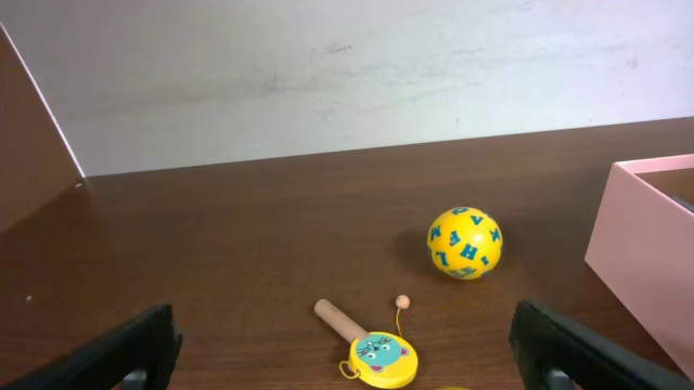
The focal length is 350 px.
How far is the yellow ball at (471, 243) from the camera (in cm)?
29.9
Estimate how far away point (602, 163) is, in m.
0.484
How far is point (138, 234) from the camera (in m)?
0.463
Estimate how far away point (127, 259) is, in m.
0.418
